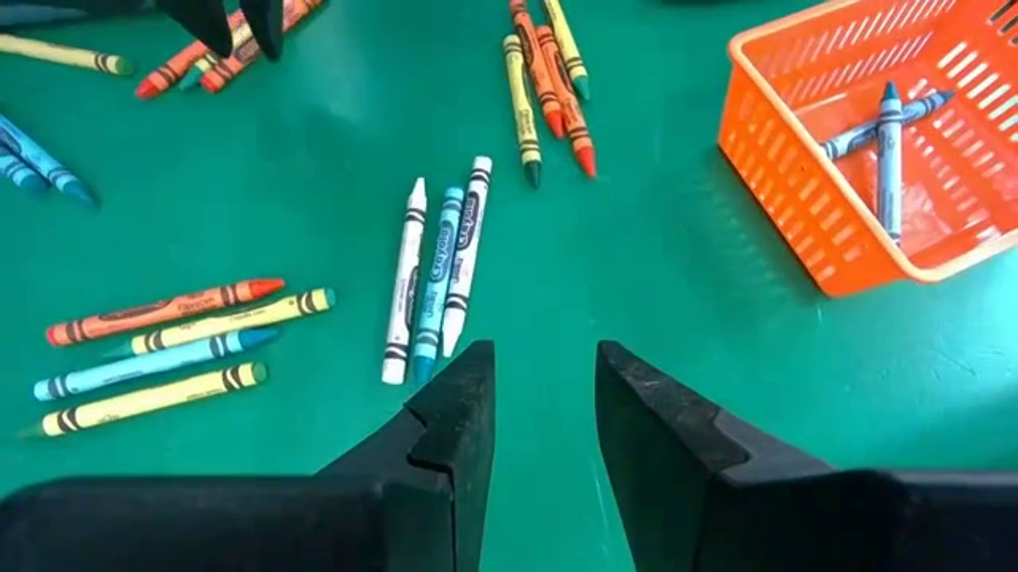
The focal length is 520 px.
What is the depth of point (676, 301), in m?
0.218
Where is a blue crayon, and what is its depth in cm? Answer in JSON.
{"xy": [228, 343], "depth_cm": 20.3}
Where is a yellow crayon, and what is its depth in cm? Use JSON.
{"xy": [242, 375], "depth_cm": 19.8}
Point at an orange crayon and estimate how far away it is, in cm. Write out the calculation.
Position in the image: (97, 326)
Edge pixels: (47, 338), (284, 283)
Span in pixels = sqrt((284 - 47)^2 + (338 - 283)^2) = 243 px
Actual span ≈ 9.3 cm
Distance from the camera = focal length * actual span / span in pixels = 520 * 9.3 / 243 = 19.9 cm
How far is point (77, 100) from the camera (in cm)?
25.6
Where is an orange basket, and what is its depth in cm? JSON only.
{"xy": [818, 61], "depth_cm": 22.8}
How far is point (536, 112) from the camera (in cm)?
25.5
